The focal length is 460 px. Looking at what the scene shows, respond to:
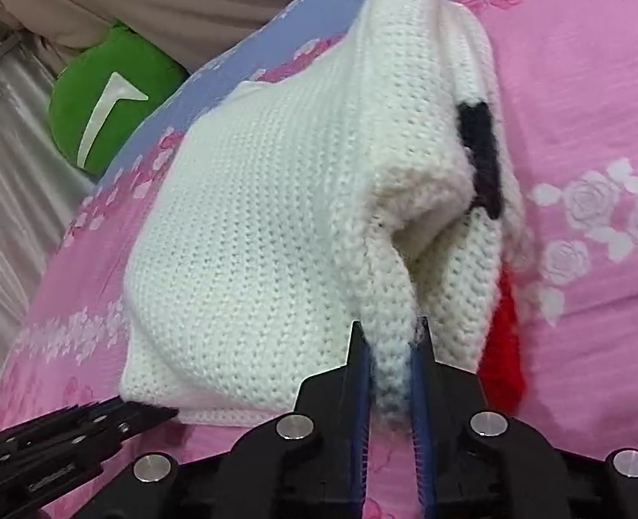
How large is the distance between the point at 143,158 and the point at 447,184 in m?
0.633

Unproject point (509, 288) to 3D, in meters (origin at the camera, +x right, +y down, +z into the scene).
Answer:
(0.060, 0.010, 0.140)

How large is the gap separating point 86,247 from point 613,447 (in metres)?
0.708

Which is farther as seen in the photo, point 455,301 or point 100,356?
point 100,356

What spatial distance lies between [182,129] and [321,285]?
0.501 metres

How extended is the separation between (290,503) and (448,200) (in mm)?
90

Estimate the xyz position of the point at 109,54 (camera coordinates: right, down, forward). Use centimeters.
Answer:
(-42.5, -38.6, 78.1)

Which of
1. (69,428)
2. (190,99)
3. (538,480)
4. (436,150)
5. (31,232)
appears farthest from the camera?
(31,232)

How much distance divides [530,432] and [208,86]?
0.611 m

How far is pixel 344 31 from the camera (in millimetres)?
407

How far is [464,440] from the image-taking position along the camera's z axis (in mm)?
75

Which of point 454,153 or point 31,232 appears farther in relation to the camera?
point 31,232

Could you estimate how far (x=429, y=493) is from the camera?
0.222ft

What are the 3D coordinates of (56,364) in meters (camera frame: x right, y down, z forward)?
(-0.316, 0.128, 0.480)

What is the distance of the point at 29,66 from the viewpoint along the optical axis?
32.43 inches

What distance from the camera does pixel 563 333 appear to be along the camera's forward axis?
4.97 inches

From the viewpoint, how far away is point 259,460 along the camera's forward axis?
0.240ft

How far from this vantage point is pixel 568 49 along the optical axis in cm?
18.6

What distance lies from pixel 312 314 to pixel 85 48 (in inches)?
37.15

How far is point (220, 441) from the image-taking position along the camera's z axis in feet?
0.696

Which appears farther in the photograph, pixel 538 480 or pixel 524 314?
pixel 524 314

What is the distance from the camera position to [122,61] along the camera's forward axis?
0.786m

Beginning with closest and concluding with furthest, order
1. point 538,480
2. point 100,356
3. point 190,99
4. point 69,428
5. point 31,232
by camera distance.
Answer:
1. point 538,480
2. point 69,428
3. point 100,356
4. point 190,99
5. point 31,232
